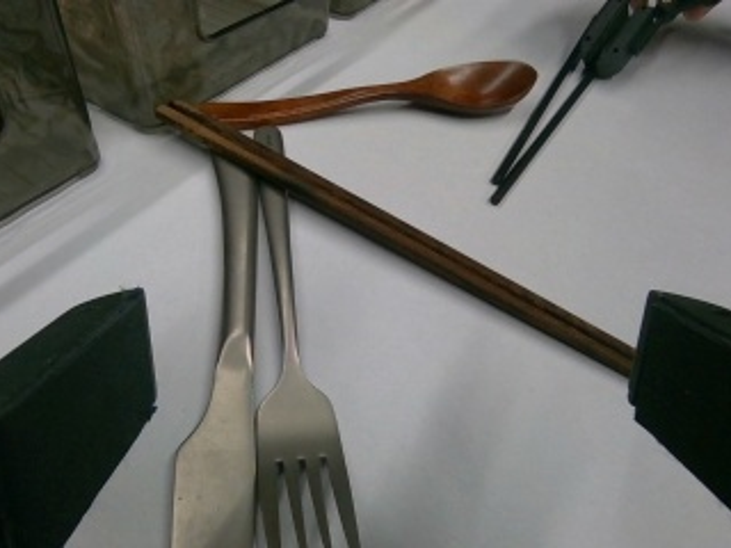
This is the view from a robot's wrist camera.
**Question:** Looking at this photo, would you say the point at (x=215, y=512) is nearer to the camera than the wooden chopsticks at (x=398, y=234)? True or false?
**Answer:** True.

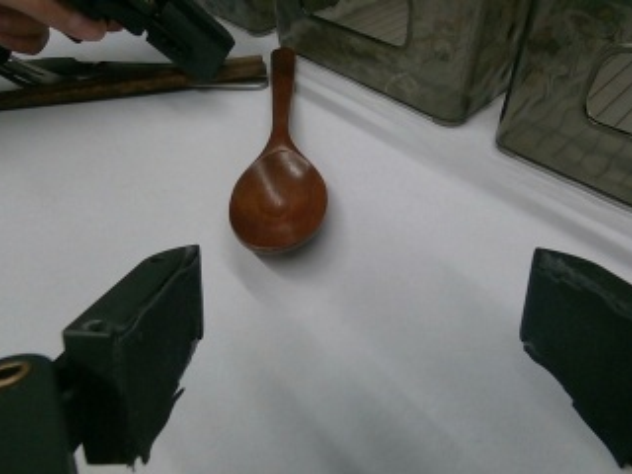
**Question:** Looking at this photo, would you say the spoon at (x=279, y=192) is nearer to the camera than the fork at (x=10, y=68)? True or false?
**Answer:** True.

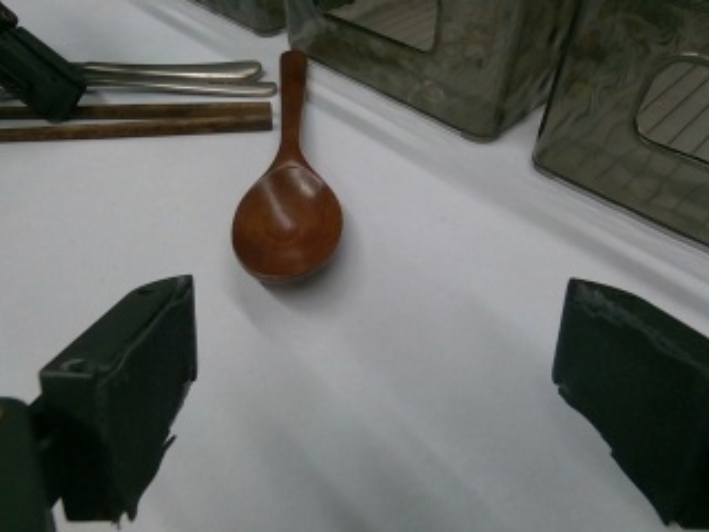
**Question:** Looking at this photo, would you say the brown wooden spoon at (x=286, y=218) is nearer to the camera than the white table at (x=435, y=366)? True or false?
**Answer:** False.

